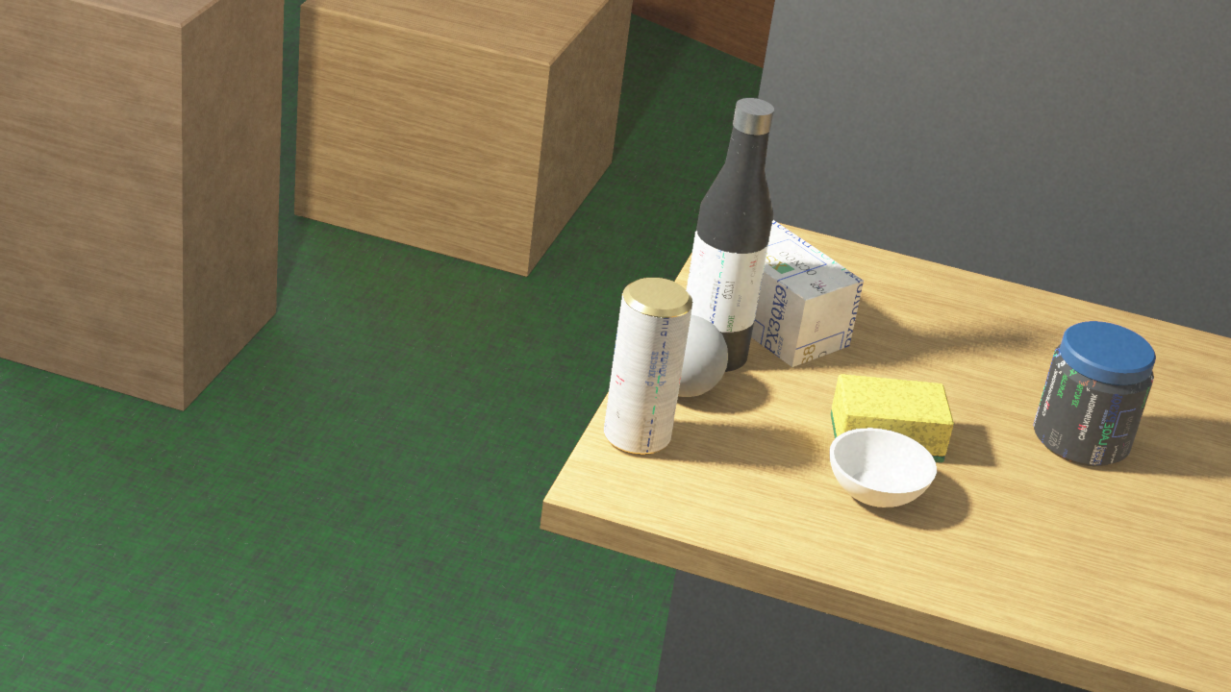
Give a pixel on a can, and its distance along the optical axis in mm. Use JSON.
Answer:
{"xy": [647, 365], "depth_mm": 1438}

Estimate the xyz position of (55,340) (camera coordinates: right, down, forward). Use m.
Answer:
(-0.895, -0.008, 3.066)

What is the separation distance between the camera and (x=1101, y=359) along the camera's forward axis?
4.935 ft

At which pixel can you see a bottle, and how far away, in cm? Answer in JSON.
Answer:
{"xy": [735, 234], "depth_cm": 152.7}

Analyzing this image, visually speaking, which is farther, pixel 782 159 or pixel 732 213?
pixel 782 159

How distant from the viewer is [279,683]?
8.448 feet

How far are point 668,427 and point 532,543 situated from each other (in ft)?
4.701

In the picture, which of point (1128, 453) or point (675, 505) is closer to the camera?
point (675, 505)

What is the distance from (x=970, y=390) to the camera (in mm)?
1621

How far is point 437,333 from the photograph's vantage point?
3340mm

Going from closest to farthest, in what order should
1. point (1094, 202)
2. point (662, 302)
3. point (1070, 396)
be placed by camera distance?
1. point (662, 302)
2. point (1070, 396)
3. point (1094, 202)

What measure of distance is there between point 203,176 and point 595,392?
2.496 feet

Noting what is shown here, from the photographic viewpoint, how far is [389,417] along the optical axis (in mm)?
3114

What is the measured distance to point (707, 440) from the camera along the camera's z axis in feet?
4.971

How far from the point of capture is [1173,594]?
1.420 metres

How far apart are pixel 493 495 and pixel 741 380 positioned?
4.678 ft

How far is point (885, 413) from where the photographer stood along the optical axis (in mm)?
1504

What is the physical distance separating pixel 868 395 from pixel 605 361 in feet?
5.960

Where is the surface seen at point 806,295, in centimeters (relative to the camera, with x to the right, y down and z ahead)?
(15.8, -4.2, 158.8)
